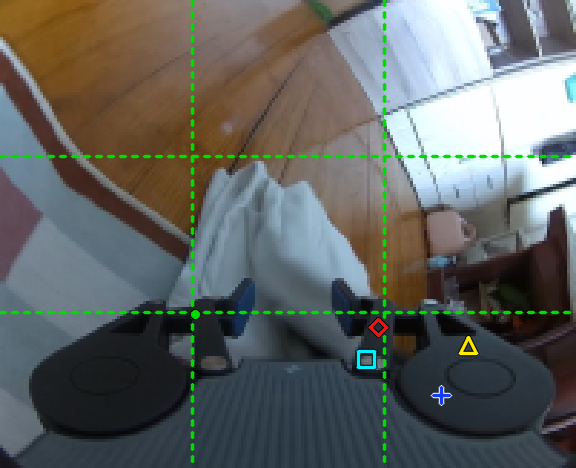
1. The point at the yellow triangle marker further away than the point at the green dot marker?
No.
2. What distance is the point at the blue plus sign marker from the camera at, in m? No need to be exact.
0.05
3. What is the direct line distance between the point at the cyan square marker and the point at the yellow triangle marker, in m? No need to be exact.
0.03
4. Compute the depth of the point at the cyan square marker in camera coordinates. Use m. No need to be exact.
0.06
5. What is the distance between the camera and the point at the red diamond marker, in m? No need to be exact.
0.08
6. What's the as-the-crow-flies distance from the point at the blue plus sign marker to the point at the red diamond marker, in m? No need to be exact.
0.03
